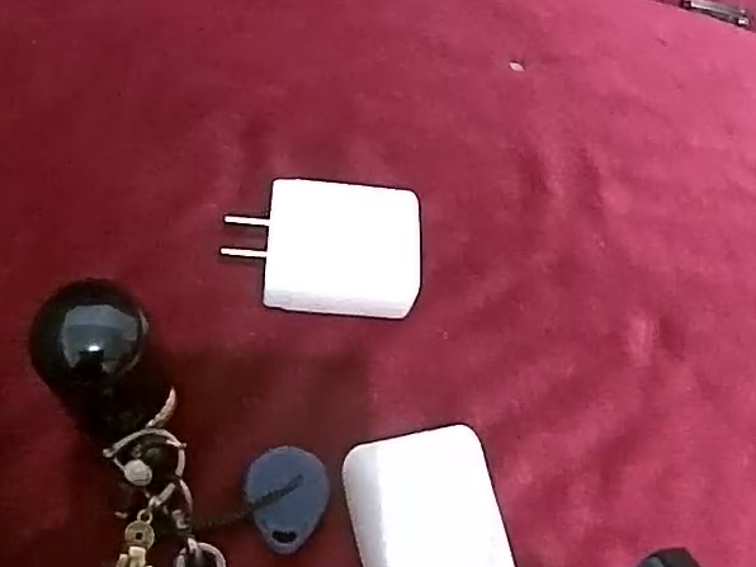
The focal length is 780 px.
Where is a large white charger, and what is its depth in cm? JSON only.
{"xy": [345, 265], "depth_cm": 25.3}
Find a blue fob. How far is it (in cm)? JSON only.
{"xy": [287, 501], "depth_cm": 23.8}
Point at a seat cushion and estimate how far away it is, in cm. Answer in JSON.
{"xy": [643, 237], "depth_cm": 30.8}
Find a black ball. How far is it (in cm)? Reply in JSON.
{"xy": [88, 335], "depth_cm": 21.4}
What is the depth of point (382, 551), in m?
0.23
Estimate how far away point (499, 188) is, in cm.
30.7
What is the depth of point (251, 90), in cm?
31.7
